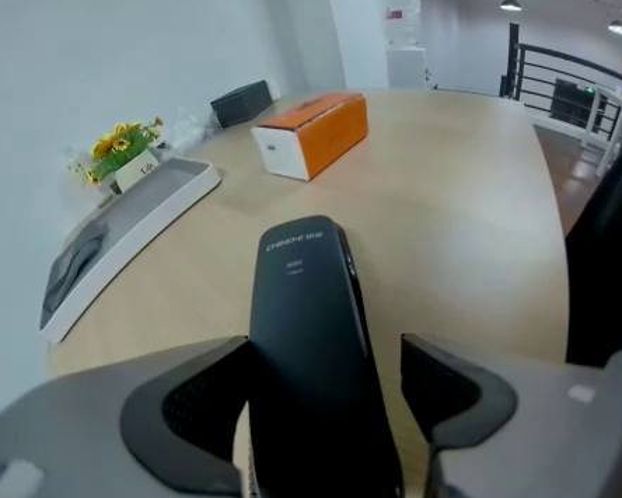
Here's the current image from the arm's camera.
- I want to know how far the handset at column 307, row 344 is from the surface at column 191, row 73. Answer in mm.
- About 915 mm, straight-line.
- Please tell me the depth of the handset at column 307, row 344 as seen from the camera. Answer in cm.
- Its depth is about 10.6 cm.
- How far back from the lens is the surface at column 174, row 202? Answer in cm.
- Roughly 28.6 cm from the viewpoint.
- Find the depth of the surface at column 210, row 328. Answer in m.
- About 0.162 m from the camera.
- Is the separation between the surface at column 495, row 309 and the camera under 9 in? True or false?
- True.
